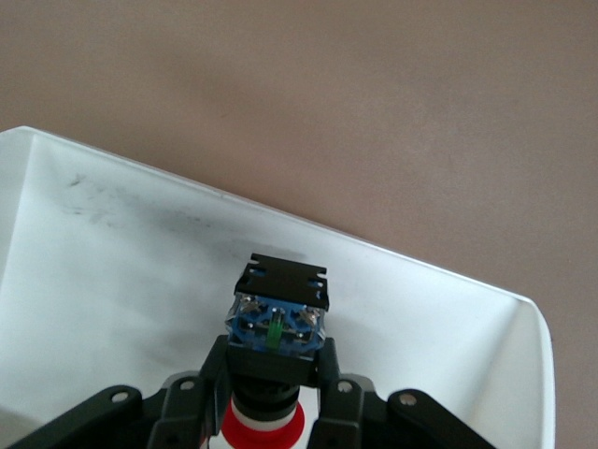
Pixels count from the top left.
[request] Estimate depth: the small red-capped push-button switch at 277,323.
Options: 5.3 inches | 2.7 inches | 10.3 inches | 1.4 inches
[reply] 5.3 inches
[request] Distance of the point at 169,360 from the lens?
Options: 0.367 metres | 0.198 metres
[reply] 0.198 metres
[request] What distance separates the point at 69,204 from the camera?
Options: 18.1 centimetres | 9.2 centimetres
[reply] 18.1 centimetres
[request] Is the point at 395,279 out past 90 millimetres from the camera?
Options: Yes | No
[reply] Yes
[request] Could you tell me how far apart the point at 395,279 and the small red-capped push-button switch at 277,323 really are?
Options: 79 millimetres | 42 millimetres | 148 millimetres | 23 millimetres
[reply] 79 millimetres
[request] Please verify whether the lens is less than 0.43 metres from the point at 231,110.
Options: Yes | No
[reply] Yes
